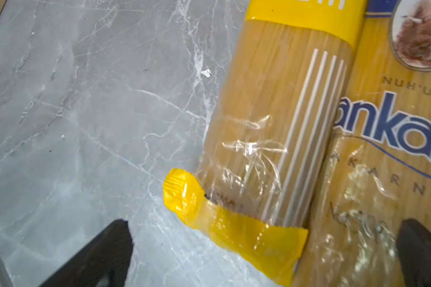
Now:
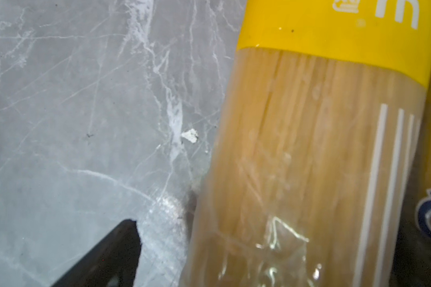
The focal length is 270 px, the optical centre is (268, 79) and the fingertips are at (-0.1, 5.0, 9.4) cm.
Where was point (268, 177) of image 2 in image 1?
[253, 87]
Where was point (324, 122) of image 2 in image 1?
[285, 59]
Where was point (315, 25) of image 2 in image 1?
[284, 7]
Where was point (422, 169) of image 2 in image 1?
[345, 89]
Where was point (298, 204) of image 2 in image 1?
[264, 97]
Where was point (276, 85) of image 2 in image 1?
[261, 39]
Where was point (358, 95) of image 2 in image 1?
[305, 45]
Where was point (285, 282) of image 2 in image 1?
[254, 133]
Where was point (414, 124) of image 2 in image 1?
[337, 61]
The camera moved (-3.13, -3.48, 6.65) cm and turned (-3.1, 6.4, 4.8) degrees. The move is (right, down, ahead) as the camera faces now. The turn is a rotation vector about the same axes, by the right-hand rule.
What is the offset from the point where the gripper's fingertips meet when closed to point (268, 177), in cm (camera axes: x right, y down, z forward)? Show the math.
Match in image 1: (253, 87)
Lens distortion: small
Corrected for the turn = (253, 87) rotated by (3.1, -6.4, -4.8) degrees = (223, 75)
Parallax in y = 75 − 177 = -102 px
Pixels from centre = 75 − 79 = -4 px
Depth = (focal length × move down − pixels from centre × move ahead) / parallax = (270 × (-3.48) − (-4) × 6.65) / (-102) = (-939.6 − (-26.6)) / (-102) = -913 / (-102) = 9.0 cm
Right of the camera ≈ 0.0 cm
Down from the camera ≈ 3.0 cm
From the fingertips = (right, down, depth) − fingertips = (0.0, 3.0, 9.0) − (-0.1, 5.0, 9.4) = (0.1, -2.0, -0.4) cm
Between the fingers? no
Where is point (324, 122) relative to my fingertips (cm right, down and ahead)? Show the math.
Match in image 1: (285, 59)
Lens distortion: small
Corrected for the turn = (285, 59) rotated by (3.1, -6.4, -4.8) degrees = (252, 44)
Parallax in y = 44 − 122 = -78 px
Pixels from centre = 44 − 79 = -35 px
Depth = (focal length × move down − pixels from centre × move ahead) / parallax = (270 × (-3.48) − (-35) × 6.65) / (-78) = (-939.6 − (-232.75)) / (-78) = -706.85 / (-78) = 9.1 cm
Right of the camera = (x − centre x) × depth / focal length = (324 − 268) × 9.1 / 270 = 1.9 cm
Down from the camera = (y − centre y) × depth / focal length = (122 − 79) × 9.1 / 270 = 1.4 cm
From the fingertips = (right, down, depth) − fingertips = (1.9, 1.4, 9.1) − (-0.1, 5.0, 9.4) = (2.0, -3.6, -0.3) cm
Between the fingers? no
